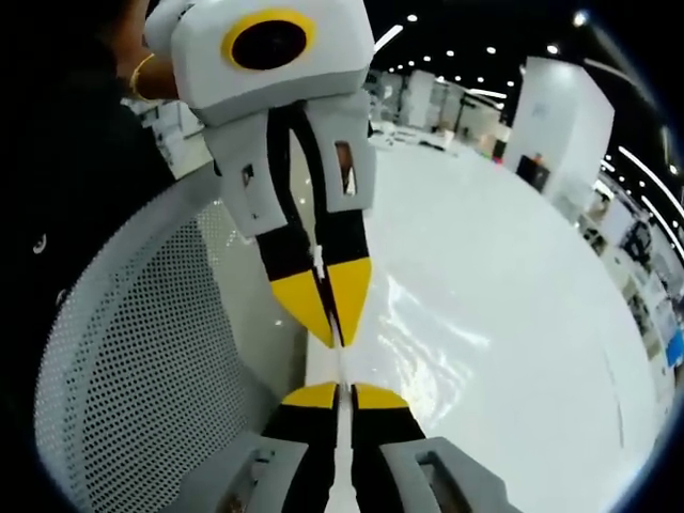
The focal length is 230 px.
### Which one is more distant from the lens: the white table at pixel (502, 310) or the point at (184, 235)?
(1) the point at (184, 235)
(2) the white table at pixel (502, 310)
(2) the white table at pixel (502, 310)

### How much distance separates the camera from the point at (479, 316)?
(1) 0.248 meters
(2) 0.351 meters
(1) 0.248 meters

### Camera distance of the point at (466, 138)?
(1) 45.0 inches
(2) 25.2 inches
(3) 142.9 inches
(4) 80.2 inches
(3) 142.9 inches

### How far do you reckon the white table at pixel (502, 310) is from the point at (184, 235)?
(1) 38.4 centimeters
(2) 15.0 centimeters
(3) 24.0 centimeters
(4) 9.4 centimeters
(1) 38.4 centimeters

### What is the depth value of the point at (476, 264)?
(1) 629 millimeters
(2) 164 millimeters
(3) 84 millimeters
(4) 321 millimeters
(4) 321 millimeters

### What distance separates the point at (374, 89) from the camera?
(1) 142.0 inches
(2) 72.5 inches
(1) 142.0 inches

